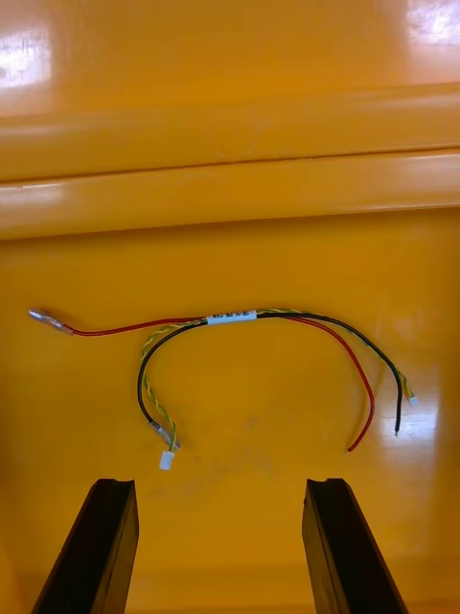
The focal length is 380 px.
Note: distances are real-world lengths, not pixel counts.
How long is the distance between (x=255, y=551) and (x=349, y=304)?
6.79 inches

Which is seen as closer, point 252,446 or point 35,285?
point 35,285

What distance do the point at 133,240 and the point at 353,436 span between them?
157 mm

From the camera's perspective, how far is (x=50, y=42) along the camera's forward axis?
0.475ft

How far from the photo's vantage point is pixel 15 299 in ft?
0.596

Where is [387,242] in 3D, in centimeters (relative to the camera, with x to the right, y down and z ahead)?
(7.6, -3.0, 17.2)

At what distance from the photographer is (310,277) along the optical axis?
17.8 centimetres

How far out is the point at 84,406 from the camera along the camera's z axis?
0.664ft

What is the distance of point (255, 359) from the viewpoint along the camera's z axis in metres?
0.193

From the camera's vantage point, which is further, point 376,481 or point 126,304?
point 376,481

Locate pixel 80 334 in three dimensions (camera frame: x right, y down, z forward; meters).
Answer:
(-0.070, 0.014, 0.187)

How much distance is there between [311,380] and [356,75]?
0.456 ft

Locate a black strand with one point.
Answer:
(277, 315)

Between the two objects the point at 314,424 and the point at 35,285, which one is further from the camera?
the point at 314,424

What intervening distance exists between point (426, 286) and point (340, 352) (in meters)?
0.052

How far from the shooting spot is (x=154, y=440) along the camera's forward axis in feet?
0.689

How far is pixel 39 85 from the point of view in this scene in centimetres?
15.0

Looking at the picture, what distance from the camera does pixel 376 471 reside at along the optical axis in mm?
218
